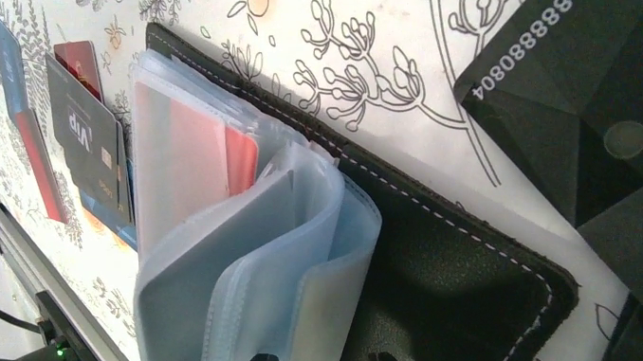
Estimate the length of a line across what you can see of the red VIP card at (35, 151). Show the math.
Physical size ≈ 8.5 cm
Endpoints: (22, 111), (59, 221)
Size in pixels = √((59 − 22)² + (221 − 111)²) = 116 px
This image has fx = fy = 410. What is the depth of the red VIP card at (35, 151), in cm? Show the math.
Distance from the camera = focal length × physical size ÷ size in pixels = 410 × 8.5 ÷ 116 = 30.0 cm
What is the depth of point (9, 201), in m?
0.448
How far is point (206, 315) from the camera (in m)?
0.083
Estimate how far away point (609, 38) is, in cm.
6.1
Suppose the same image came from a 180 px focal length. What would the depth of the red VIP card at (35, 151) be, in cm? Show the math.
Distance from the camera = focal length × physical size ÷ size in pixels = 180 × 8.5 ÷ 116 = 13.2 cm
